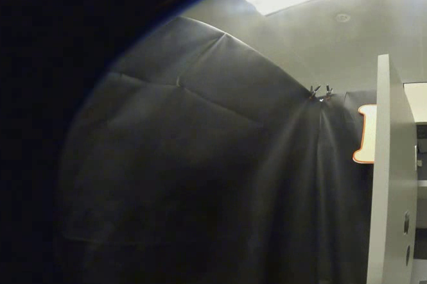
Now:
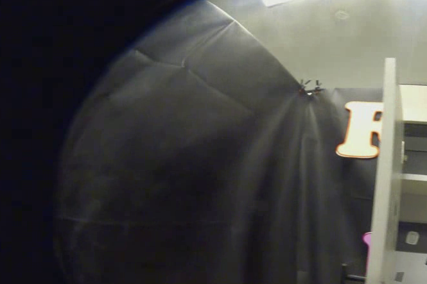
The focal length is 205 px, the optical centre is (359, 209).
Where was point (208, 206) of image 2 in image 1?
[221, 221]
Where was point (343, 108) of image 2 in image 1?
[356, 112]
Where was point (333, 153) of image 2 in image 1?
[350, 160]
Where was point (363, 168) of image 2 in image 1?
hidden
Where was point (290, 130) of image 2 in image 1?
[304, 139]
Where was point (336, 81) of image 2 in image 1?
[347, 85]
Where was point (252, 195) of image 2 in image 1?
[268, 208]
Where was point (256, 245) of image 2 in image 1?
[275, 257]
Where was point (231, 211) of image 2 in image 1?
[247, 225]
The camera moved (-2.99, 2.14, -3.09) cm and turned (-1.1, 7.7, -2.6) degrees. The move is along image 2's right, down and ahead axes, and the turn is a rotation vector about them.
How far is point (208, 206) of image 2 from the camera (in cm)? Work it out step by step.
Same point in image 1: (221, 221)
Lens distortion: too large to triangulate
Depth by eye ~ 45.7 cm
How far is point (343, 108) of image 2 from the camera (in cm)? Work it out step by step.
Same point in image 1: (356, 112)
Lens distortion: too large to triangulate
Depth by eye ~ 103.3 cm
